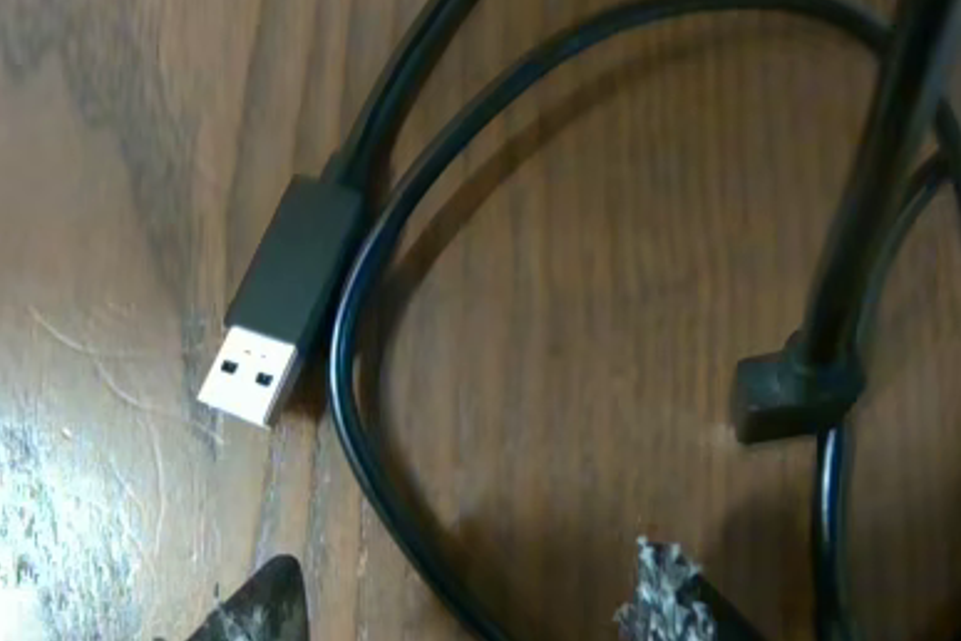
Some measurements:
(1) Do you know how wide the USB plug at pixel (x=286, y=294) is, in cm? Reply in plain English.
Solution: The span of the USB plug at pixel (x=286, y=294) from edge to edge is 1.4 centimeters.
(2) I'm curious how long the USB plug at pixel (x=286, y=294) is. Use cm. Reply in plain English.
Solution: Lengthwise, the USB plug at pixel (x=286, y=294) comes in at around 3.9 centimeters.
